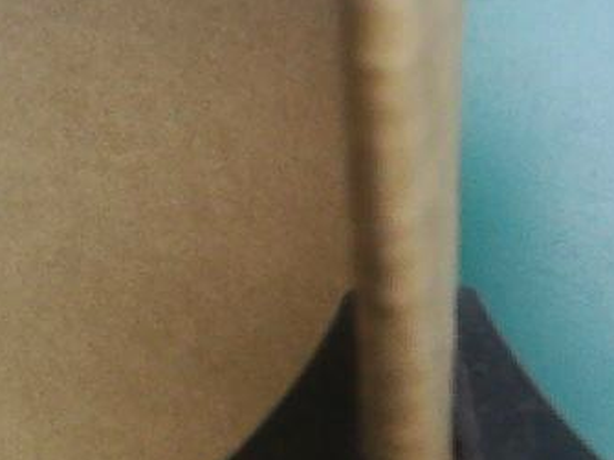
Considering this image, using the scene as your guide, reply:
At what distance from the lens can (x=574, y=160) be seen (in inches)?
11.11

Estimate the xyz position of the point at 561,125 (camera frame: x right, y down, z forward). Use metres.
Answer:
(0.082, -0.033, 0.284)

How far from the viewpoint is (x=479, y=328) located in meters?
0.107

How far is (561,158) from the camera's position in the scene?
0.283m

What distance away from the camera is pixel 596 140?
0.281 m

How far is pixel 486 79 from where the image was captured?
0.291 m

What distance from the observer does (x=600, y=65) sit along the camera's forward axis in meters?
0.282

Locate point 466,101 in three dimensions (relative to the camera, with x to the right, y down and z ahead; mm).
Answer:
(52, -42, 292)

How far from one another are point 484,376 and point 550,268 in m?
0.194

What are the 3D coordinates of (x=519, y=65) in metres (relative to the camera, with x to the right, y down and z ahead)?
(0.070, -0.054, 0.289)

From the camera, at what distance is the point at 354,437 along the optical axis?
3.40 inches

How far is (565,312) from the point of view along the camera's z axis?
27.9cm

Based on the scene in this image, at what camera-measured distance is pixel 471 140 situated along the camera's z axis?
0.290 meters
